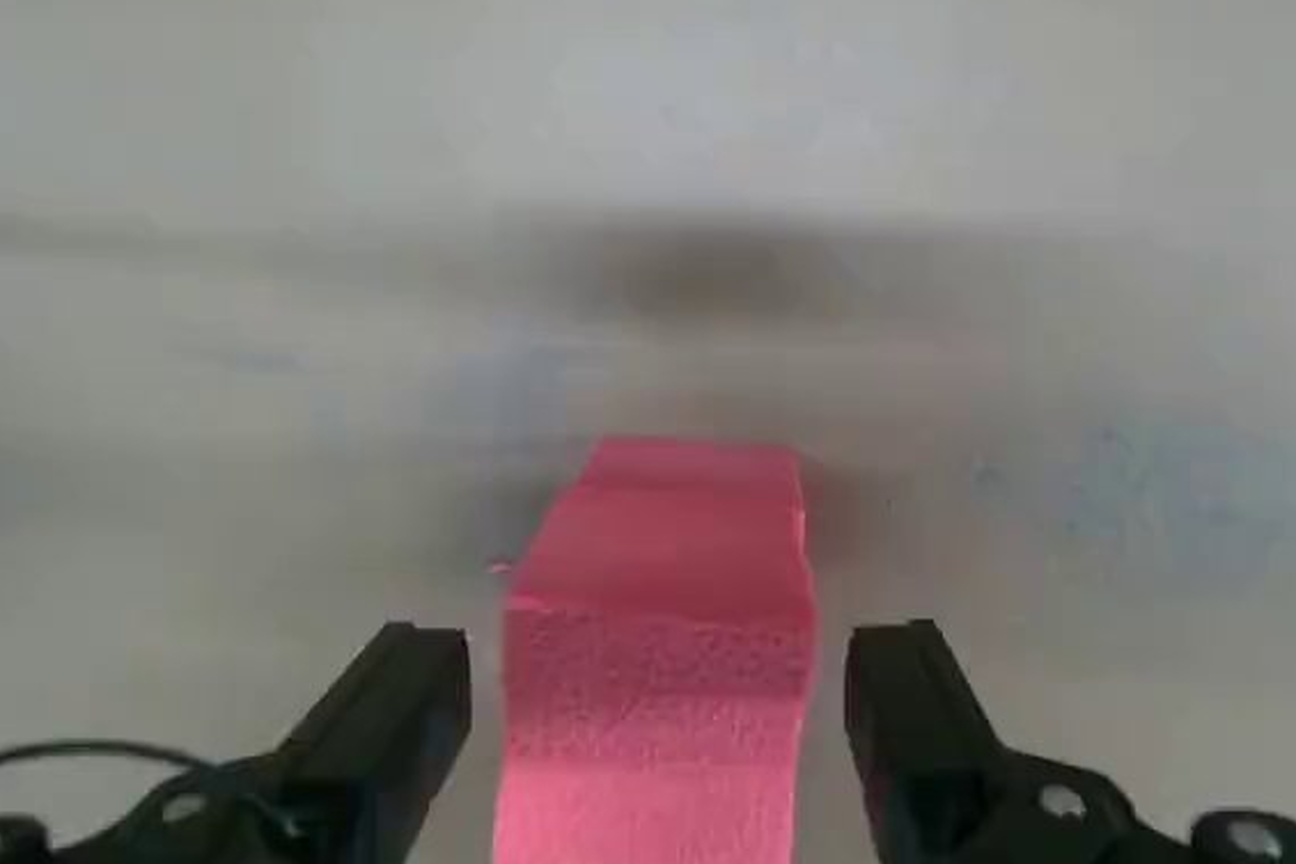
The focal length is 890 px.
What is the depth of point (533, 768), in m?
0.17
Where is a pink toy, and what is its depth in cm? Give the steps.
Pixel: (659, 615)
Endpoints: (505, 651), (809, 672)
Size in the image = sqrt((809 - 505)**2 + (672 - 651)**2) = 305 px
True size ~ 5.9 cm
Distance = focal length * true size / size in the image = 890 * 5.9 / 305 = 17.2 cm
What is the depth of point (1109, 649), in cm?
29.7
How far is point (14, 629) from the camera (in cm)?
29.8
